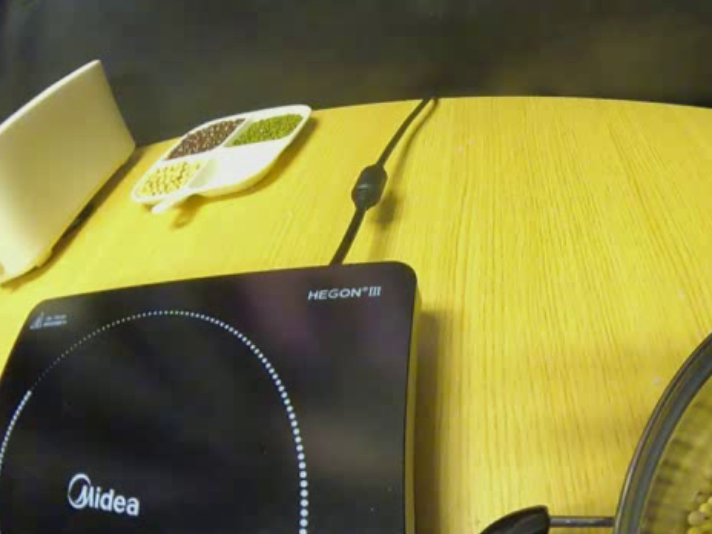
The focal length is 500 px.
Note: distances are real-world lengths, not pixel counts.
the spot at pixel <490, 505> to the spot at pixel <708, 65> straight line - 46.6 centimetres
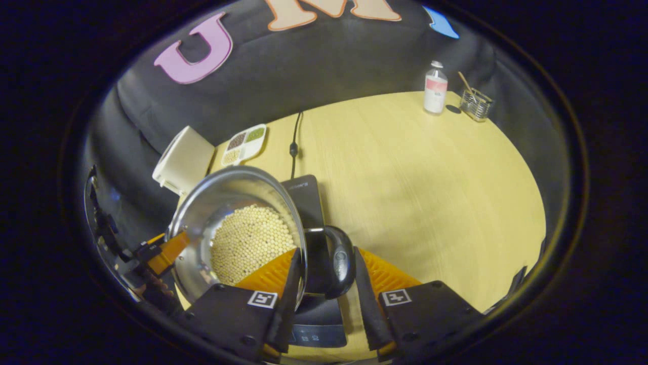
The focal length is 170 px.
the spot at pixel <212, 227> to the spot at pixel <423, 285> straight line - 28.3 centimetres
